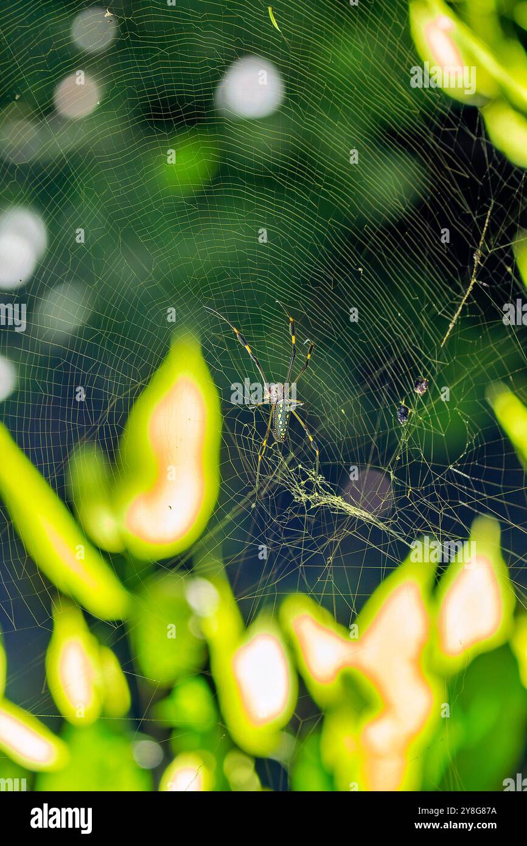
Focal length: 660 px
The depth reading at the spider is 31 cm.
